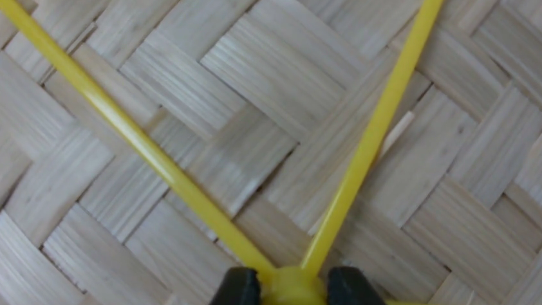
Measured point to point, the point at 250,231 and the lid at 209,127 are 2.5 centimetres apart.
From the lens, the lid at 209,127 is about 13.0 centimetres away.
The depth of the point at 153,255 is 12.5 centimetres.
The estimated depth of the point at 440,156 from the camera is 12.8 centimetres.
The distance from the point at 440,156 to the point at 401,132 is 1.0 centimetres.
